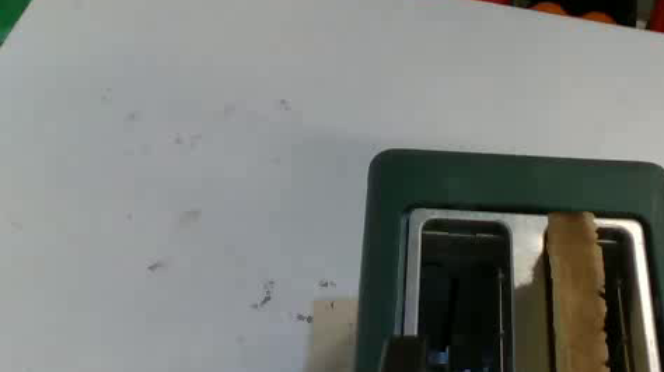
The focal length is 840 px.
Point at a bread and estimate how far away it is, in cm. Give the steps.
Pixel: (575, 252)
Endpoints: (555, 356), (606, 354)
Apparent span = √((606 - 555)² + (356 - 354)²) = 51 px
Physical span ≈ 1.5 cm
Depth = focal length · physical span / apparent span = 840 · 1.5 / 51 = 24.7 cm
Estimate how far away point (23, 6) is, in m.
0.709
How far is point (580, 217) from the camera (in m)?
0.288
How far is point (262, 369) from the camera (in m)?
0.461
